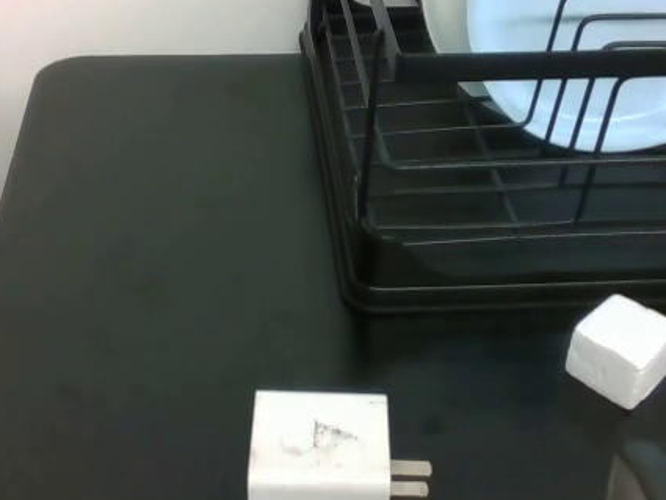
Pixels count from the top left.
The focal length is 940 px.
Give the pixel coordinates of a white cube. [621, 347]
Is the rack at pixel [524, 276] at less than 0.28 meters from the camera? Nope.
